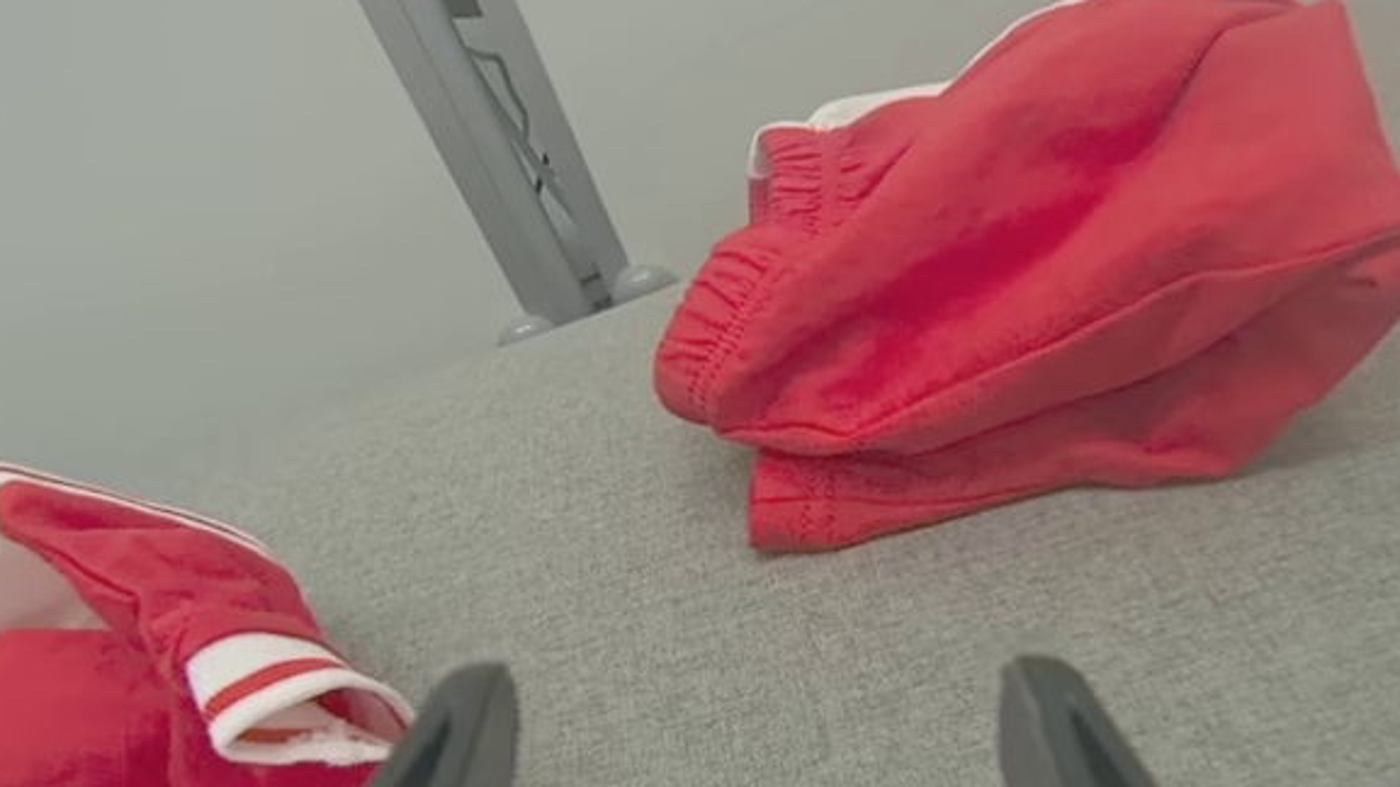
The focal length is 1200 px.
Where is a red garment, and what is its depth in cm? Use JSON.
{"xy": [1073, 261], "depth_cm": 21.0}
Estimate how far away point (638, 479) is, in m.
0.28
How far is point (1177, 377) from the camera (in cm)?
21.6
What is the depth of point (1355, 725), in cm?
17.8
